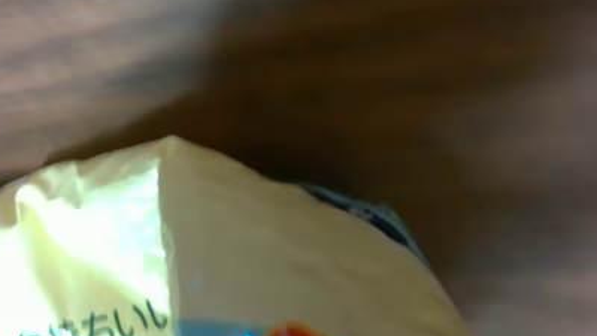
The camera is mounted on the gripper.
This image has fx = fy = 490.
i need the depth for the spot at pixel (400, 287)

3.4 inches

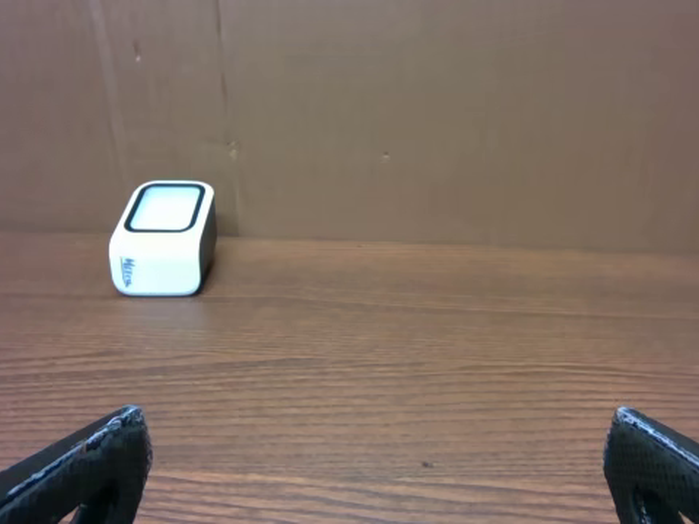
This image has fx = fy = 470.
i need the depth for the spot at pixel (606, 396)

14.4 inches

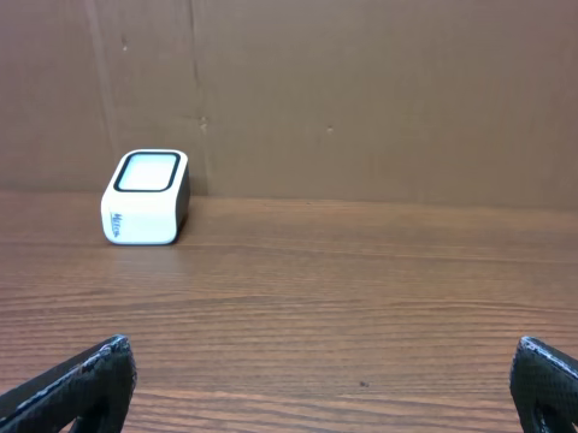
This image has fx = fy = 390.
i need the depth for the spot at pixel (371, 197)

24.9 inches

